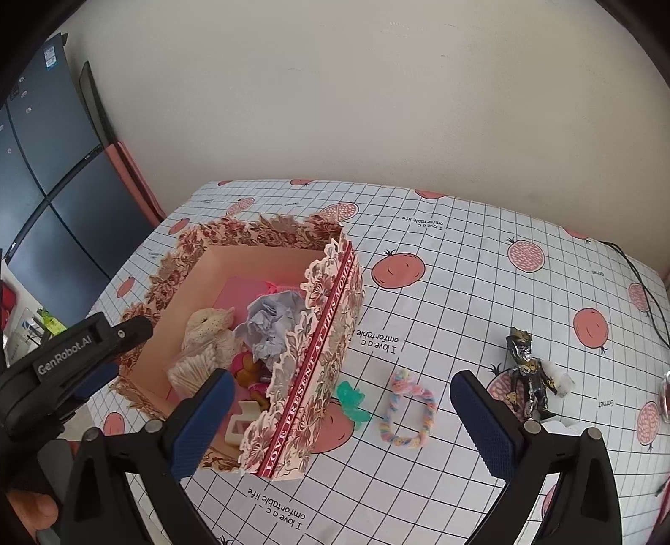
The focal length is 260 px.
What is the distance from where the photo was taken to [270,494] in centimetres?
18.3

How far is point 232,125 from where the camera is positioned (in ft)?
2.04

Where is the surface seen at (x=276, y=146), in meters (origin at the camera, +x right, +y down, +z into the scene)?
(-0.154, -0.335, 0.620)

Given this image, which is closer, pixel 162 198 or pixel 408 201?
pixel 408 201

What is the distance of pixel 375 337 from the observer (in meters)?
0.28

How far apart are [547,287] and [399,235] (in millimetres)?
236

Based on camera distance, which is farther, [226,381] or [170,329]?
[170,329]

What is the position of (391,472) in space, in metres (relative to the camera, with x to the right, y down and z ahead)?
(0.052, 0.182, 0.182)

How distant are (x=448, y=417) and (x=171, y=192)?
143.9 centimetres

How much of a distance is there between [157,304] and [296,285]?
19.0 centimetres

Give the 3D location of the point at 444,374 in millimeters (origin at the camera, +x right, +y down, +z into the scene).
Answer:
(113, 103, 236)

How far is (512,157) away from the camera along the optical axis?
35.8 cm

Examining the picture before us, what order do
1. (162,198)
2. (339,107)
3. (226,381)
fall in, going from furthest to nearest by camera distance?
(162,198)
(339,107)
(226,381)

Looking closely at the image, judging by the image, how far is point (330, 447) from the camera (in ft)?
0.69

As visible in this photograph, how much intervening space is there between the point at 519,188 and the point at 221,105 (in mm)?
764

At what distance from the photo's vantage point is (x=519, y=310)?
258 mm

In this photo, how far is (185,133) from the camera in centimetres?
73.2

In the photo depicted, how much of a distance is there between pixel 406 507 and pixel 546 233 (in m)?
0.44

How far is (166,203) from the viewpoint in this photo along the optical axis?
4.059 ft

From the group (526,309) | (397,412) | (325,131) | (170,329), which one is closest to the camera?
(397,412)

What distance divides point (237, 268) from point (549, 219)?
0.59 metres

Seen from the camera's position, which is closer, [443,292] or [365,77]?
[443,292]

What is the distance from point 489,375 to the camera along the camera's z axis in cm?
22.1
